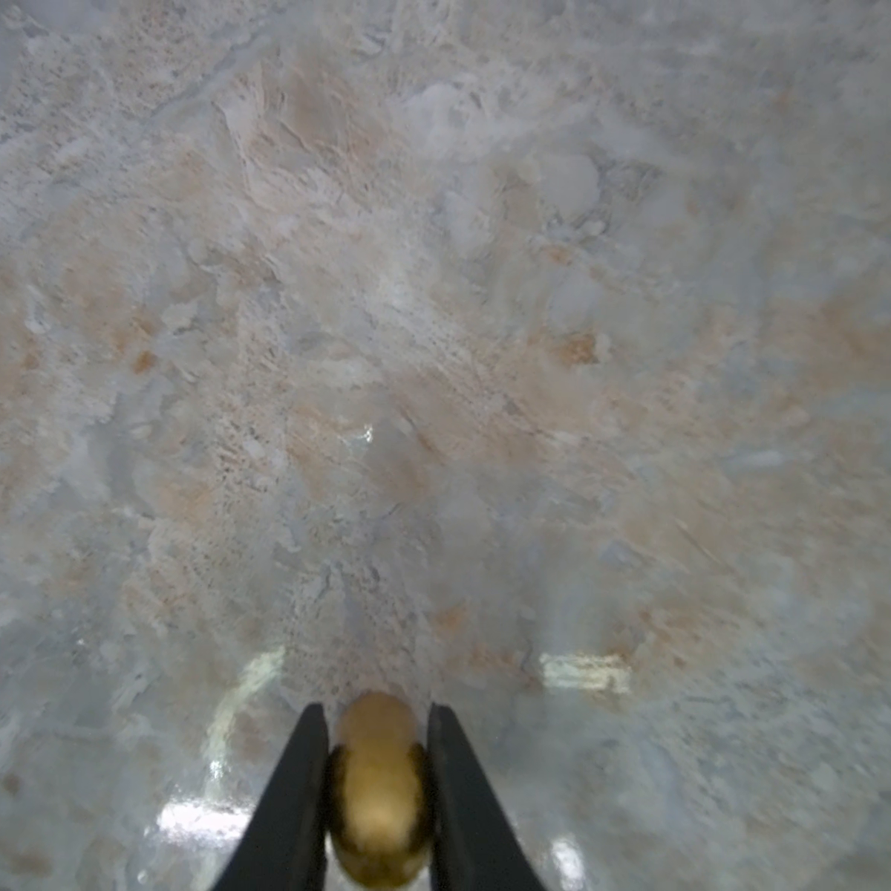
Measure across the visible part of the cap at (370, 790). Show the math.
Actual span ~ 1.5 cm
Edge pixels: (330, 790), (425, 790)
Apparent span = 425 - 330 = 95 px
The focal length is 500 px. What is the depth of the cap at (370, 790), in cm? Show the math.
Depth = focal length * actual span / apparent span = 500 * 1.5 / 95 = 7.9 cm
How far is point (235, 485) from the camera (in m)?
0.110
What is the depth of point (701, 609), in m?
0.104
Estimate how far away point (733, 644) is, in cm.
10.3
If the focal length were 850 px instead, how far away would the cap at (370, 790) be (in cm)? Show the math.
Depth = focal length * actual span / apparent span = 850 * 1.5 / 95 = 13.4 cm
